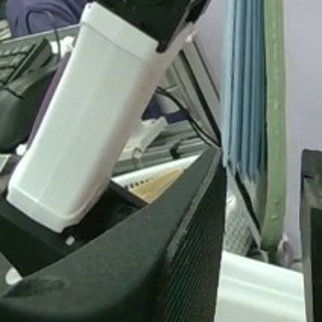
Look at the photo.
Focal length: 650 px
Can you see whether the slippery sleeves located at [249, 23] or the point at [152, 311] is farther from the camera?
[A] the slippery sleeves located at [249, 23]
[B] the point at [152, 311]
[A] the slippery sleeves located at [249, 23]
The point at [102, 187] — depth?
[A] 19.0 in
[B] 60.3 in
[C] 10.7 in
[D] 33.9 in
[A] 19.0 in
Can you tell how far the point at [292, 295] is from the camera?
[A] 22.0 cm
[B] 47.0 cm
[B] 47.0 cm
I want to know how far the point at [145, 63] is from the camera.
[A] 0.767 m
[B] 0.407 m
[B] 0.407 m
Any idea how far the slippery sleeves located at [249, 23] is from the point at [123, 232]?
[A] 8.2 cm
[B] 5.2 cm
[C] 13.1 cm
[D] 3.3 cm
[B] 5.2 cm
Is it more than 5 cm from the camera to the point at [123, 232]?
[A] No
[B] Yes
[B] Yes
